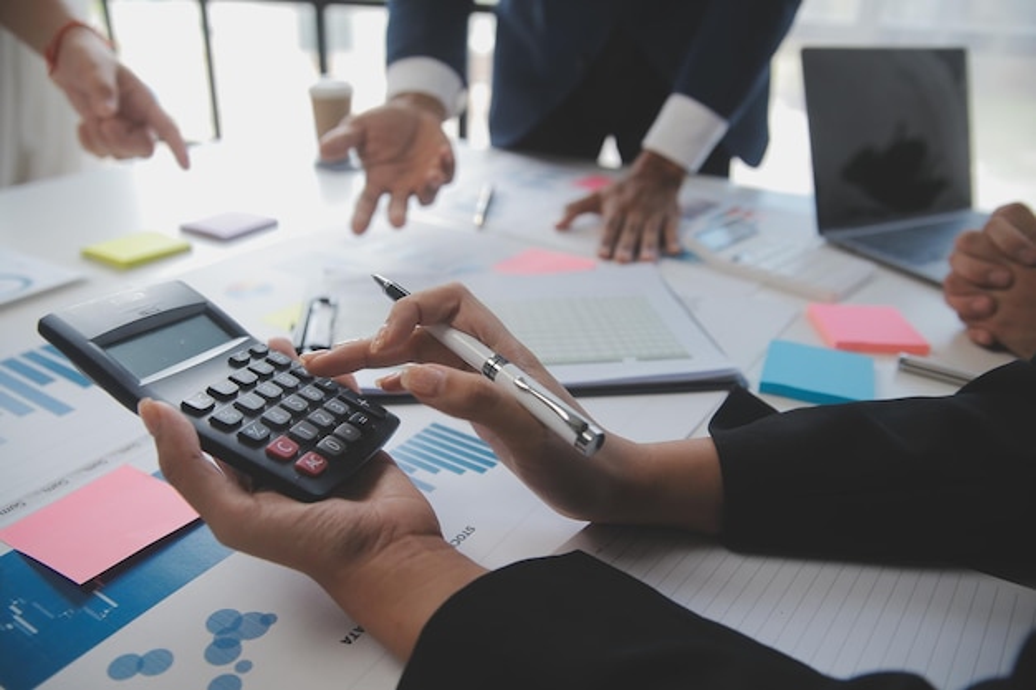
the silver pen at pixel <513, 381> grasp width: 1.1 cm
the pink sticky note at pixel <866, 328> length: 8.4 cm
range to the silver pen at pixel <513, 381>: 47.2 cm
